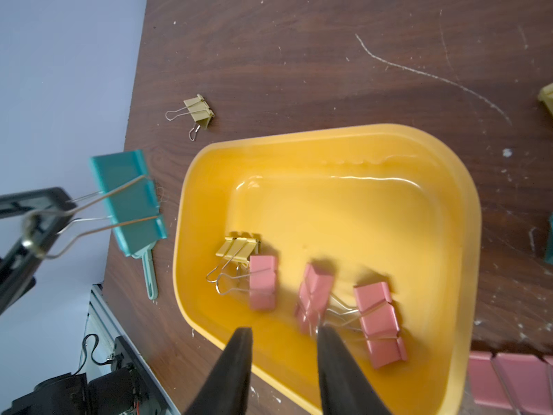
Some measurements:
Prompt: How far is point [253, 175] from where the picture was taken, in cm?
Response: Around 27.0 centimeters.

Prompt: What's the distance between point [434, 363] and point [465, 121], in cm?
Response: Just about 15.1 centimeters.

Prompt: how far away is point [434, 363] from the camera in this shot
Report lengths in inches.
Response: 5.7 inches, roughly.

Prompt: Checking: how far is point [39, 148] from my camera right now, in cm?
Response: About 47.2 centimeters from the camera.

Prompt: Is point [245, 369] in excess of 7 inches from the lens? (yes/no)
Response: No

